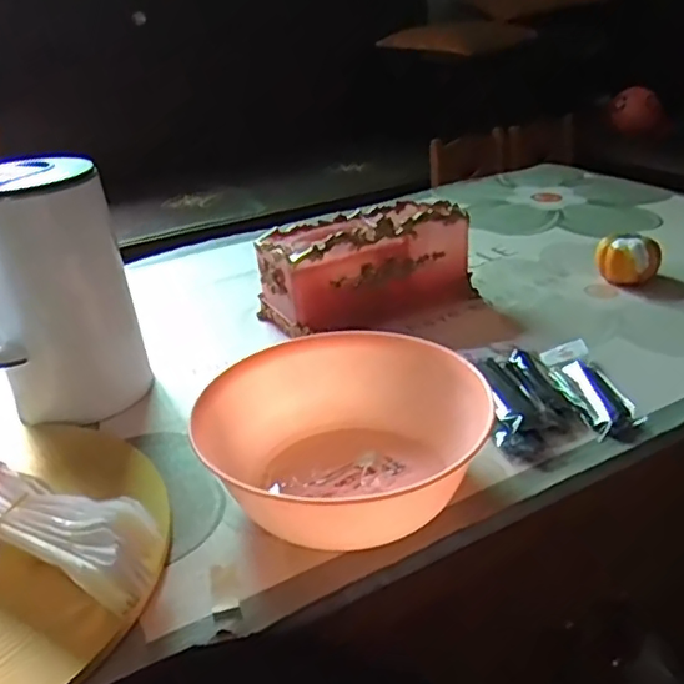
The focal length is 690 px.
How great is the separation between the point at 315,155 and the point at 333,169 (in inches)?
4.26

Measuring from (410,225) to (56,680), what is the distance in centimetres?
61.2

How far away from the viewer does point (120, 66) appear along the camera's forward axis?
1989mm

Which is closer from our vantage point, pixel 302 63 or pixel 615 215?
pixel 615 215

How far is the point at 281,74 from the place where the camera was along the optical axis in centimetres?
203.1

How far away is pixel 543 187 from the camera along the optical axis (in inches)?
51.92

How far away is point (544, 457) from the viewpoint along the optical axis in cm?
62.0

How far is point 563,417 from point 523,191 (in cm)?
76.4

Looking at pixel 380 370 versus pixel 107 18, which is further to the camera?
pixel 107 18

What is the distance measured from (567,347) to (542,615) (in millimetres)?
299

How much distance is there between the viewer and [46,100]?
1.97 m

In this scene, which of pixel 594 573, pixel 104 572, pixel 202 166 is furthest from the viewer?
pixel 202 166

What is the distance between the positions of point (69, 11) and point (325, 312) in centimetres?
153.2

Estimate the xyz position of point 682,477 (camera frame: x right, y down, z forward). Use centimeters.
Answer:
(60.2, 24.0, 122.7)

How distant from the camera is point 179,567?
1.774 feet

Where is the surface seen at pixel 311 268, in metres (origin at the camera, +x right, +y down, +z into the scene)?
(-0.036, -0.087, 0.822)

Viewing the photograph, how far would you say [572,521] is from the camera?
803 mm

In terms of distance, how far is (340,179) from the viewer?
209.6 centimetres

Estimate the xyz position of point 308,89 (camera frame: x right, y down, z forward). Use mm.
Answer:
(-98, -751, 2061)

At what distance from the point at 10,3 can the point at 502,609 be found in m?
1.90

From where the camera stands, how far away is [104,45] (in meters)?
1.95

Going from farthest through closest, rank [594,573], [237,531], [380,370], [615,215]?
[615,215] > [594,573] > [380,370] > [237,531]
